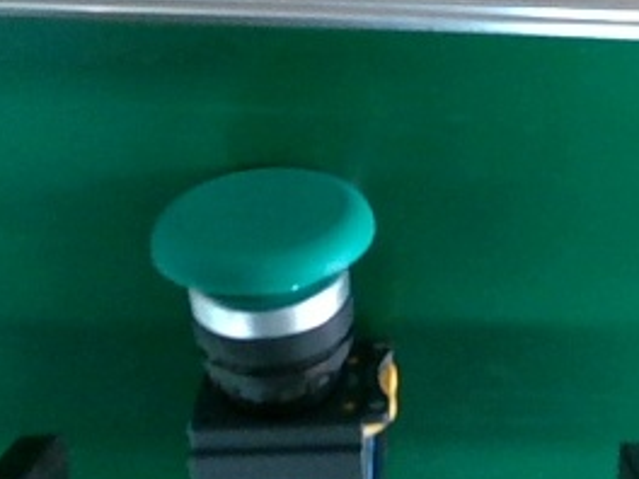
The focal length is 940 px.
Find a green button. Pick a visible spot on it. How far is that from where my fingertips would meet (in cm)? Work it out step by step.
Where the fingertips would meet: pixel (350, 468), depth ≈ 16.4 cm
Green button: pixel (257, 238), depth ≈ 16.5 cm
Forward = object depth − fingertip depth = 16.5 − 16.4 = 0.1 cm
Right of the fingertips ≈ -1.6 cm
Down from the fingertips ≈ -4.0 cm
Distance = √(forward² + right² + down²) = √(0.1² + (-1.6)² + (-4.0)²) = 4.3 cm
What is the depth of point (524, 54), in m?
0.171
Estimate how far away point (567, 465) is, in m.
0.198
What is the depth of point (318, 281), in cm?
16.3
